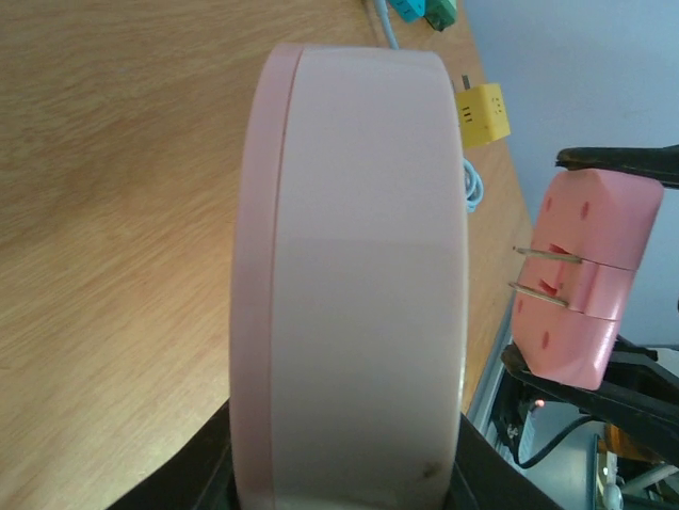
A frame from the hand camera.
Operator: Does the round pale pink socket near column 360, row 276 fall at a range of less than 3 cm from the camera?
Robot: No
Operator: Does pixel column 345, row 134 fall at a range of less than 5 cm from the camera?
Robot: No
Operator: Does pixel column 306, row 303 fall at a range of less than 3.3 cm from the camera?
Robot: No
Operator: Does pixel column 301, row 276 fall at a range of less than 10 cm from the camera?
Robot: Yes
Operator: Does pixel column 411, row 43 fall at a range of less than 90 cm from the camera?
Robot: Yes
